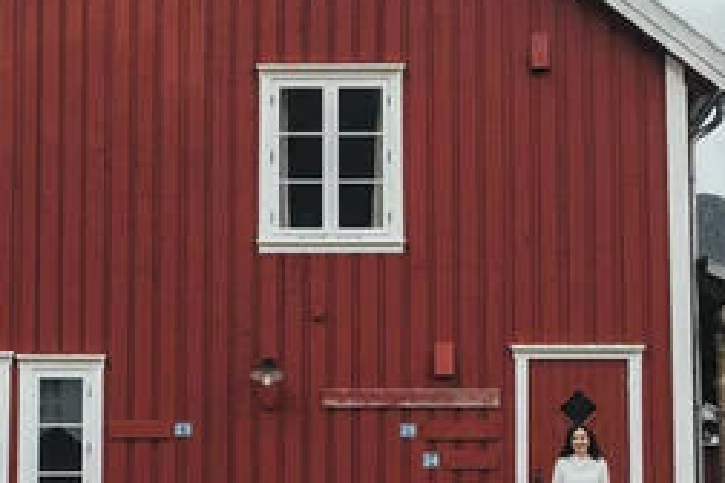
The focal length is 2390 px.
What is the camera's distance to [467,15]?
1973 cm

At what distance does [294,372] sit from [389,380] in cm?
77

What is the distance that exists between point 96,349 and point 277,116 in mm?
2405

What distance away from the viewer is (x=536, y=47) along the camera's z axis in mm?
19629

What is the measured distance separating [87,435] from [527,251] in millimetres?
3853

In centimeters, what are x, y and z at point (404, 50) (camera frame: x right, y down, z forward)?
(34, -158, 1973)

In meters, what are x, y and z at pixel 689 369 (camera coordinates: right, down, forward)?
(2.64, 1.03, 19.33)

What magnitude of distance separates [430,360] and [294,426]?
1213 millimetres

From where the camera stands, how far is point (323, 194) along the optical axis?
1958 centimetres

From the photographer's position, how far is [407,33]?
1974 centimetres

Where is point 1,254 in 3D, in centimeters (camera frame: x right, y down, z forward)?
(-291, 10, 1935)

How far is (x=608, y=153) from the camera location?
771 inches

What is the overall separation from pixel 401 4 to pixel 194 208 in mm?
2405

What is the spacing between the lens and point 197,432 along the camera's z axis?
1917 centimetres

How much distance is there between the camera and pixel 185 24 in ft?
64.7

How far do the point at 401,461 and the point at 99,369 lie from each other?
253cm

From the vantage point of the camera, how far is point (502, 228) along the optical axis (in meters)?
19.5

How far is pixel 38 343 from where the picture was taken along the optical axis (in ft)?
63.2
